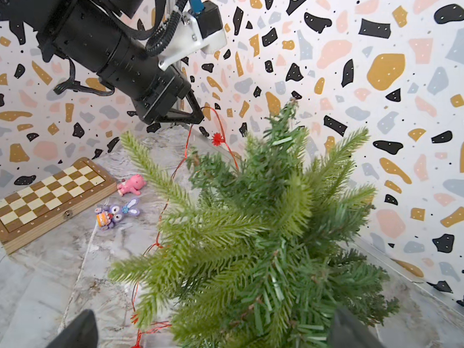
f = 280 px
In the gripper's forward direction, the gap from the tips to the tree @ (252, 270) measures 93 mm.
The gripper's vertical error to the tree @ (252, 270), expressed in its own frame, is 74 mm down.
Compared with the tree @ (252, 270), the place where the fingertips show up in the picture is lower.
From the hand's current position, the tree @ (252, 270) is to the right.
